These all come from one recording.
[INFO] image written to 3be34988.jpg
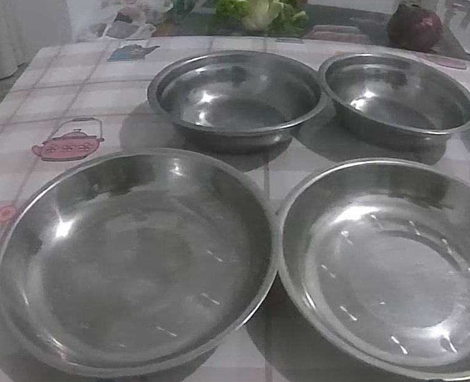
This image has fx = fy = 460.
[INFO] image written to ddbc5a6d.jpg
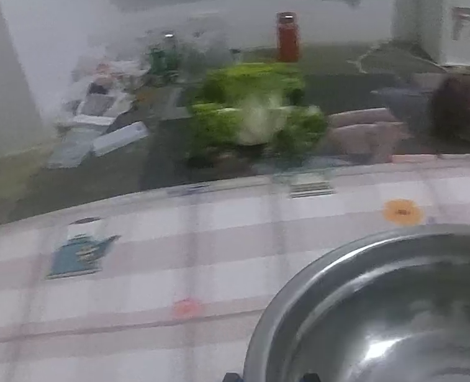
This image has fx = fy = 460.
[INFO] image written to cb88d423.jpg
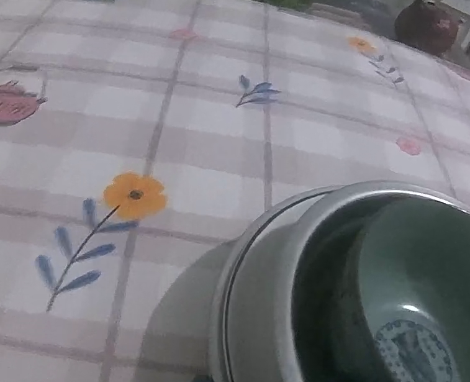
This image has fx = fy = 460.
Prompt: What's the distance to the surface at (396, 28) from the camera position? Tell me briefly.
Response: It's 67.3 cm away.

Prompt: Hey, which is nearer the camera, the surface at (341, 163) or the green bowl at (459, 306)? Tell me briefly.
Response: Closer: the green bowl at (459, 306)

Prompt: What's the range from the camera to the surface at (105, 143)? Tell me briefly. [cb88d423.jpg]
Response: 28.6 cm, roughly.

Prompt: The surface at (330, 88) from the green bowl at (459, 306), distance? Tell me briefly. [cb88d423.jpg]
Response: 24.4 cm

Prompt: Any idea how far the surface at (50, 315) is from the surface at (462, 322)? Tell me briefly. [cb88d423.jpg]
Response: They're about 20.1 cm apart.

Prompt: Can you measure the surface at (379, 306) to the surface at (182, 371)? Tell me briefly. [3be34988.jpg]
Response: Straight line: 14.0 cm.

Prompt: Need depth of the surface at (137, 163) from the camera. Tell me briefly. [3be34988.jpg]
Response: Maybe 36.6 cm.

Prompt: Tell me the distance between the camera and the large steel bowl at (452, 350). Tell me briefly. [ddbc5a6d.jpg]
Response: I'd estimate 17.2 cm.

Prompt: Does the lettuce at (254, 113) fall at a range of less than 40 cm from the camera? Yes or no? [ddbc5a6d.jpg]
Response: no

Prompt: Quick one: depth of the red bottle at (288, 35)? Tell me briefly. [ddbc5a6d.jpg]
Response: Somewhere near 177.7 cm.

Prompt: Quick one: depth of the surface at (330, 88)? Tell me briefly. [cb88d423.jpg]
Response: The depth is 40.0 cm.

